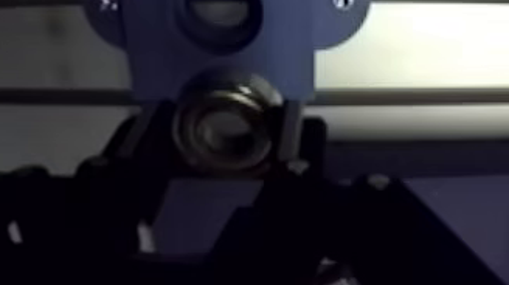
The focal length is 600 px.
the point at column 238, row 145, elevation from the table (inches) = 3.2
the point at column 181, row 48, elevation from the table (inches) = 1.0
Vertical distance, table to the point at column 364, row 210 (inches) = 5.4
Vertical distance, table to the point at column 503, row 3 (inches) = 0.0
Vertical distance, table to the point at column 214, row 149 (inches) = 3.3
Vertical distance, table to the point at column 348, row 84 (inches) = 0.0
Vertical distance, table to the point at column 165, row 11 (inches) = 1.0
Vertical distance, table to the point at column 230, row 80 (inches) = 3.1
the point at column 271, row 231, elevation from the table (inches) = 5.9
